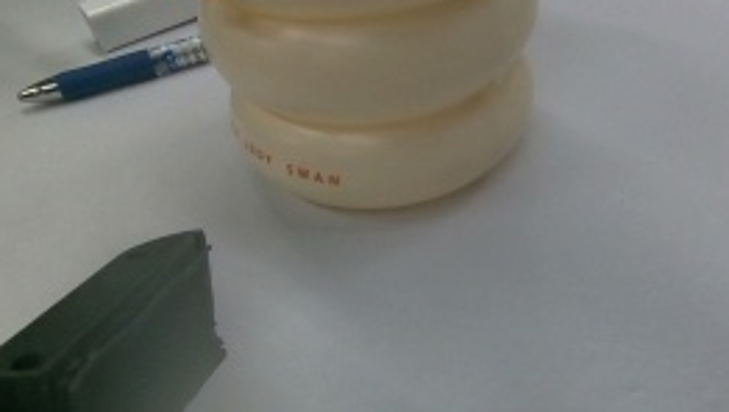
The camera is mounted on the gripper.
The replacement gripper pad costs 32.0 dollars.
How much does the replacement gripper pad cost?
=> The replacement gripper pad costs 32.0 dollars.
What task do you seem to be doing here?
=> Possibly reaching for the cream ringed object.
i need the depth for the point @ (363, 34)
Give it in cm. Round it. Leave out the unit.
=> 15
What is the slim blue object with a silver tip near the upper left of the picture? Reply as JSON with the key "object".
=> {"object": "pen"}
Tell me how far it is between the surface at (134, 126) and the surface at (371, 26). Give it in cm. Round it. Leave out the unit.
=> 14
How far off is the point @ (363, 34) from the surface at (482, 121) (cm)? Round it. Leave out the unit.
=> 5
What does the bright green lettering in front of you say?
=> The lettering is orange-red, not green.
